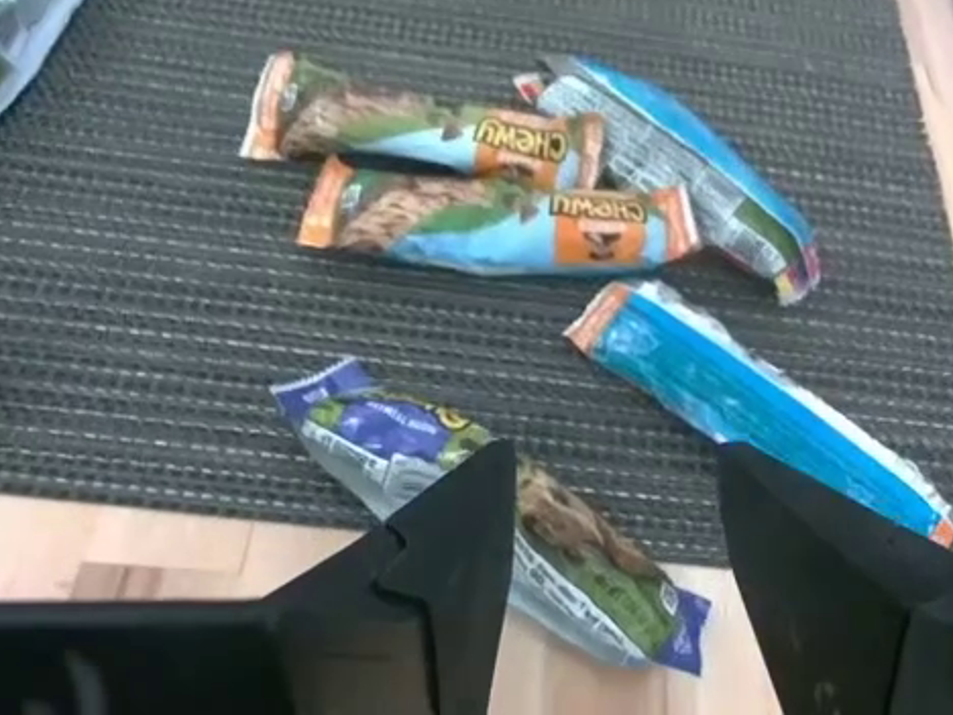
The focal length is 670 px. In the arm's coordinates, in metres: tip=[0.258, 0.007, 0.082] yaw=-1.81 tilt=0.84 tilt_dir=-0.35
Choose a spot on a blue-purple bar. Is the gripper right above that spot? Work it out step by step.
Blue-purple bar: at (583, 555)
Where the gripper would land: (564, 549)
Error right in the image ~ 0.004 m
Error up in the image ~ -0.001 m
Image right, in the arm's axes = (cos(yaw), sin(yaw)) = (cos(-1.81), sin(-1.81)) = (-0.237, -0.972)
Image up, in the arm's axes = (-sin(yaw), cos(yaw)) = (0.972, -0.237)
Move = error right * image right + error up * image up = 0.004 * (-0.237, -0.972) + (-0.001) * (0.972, -0.237) = (-0.002, -0.004) m
Goal = tip + move = (0.258, 0.007) + (-0.002, -0.004) = (0.256, 0.003) m
Distance to move = sqrt((-0.002)**2 + (-0.004)**2) = 0.004 m
Lined up (within 0.02 m)? 0.004 < 0.02, so yes
